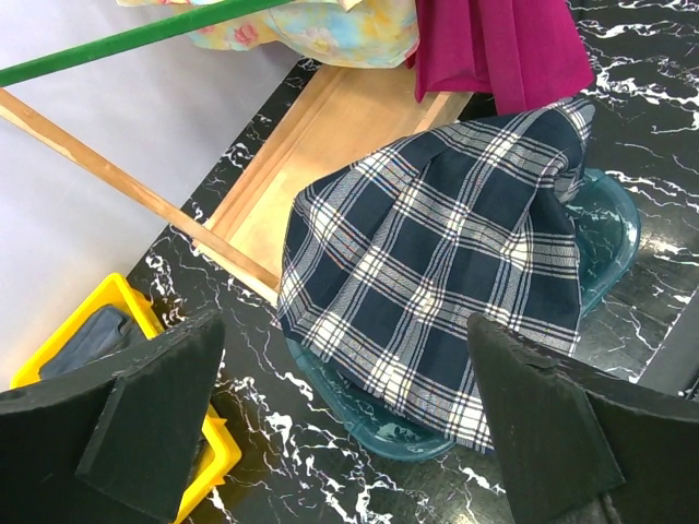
### Is point (28, 213) farther from the camera than point (546, 191)?
A: Yes
B: No
A

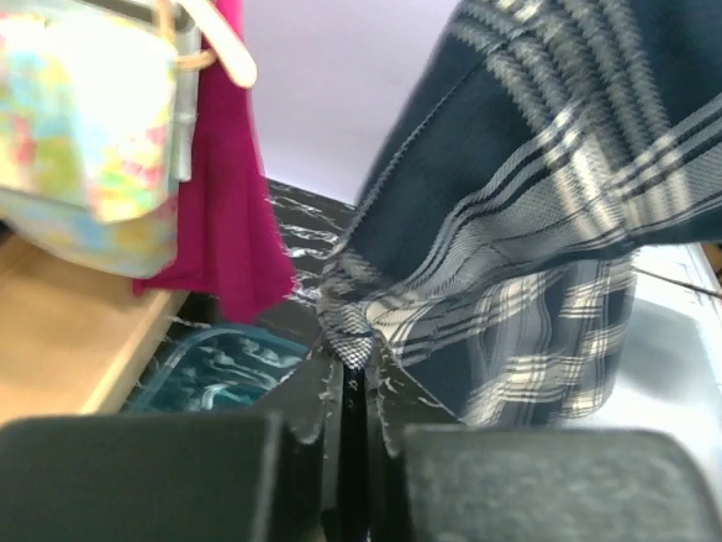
### Is point (170, 309) farther from the camera than point (177, 46)?
A: No
B: Yes
B

